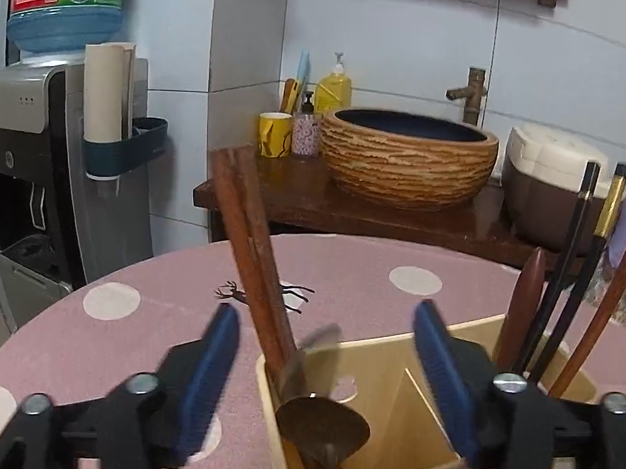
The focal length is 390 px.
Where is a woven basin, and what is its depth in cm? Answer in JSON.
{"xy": [390, 158], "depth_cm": 65.5}
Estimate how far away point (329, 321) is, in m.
0.404
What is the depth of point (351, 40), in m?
0.992
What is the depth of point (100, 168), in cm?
57.8
